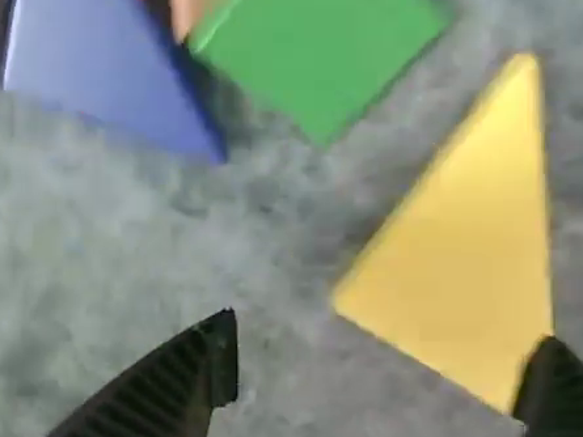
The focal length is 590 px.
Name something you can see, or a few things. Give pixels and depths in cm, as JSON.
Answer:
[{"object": "yellow triangle", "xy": [469, 268], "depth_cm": 13.5}, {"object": "green square", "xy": [320, 21], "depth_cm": 10.9}]

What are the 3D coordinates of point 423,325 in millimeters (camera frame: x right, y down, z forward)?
(31, 25, 141)

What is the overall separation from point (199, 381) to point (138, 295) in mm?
48

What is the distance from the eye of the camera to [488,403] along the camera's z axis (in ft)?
0.531

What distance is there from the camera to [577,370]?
0.109m

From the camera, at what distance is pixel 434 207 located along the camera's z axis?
129 mm

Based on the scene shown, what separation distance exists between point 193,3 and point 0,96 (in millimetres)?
48

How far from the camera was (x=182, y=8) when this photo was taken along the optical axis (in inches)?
4.35

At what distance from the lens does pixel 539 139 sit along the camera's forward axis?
0.400 ft

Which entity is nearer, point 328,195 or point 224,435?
point 328,195

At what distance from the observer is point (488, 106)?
120 mm

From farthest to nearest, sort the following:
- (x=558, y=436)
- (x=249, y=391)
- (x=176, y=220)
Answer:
(x=249, y=391) → (x=176, y=220) → (x=558, y=436)

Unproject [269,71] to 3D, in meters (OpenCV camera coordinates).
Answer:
(-0.004, -0.028, 0.112)

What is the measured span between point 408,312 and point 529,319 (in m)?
0.028

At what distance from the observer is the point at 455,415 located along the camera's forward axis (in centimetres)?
16.3

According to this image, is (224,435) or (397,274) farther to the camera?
(224,435)

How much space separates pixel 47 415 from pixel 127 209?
7.0 centimetres

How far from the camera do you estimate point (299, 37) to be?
11.0 centimetres
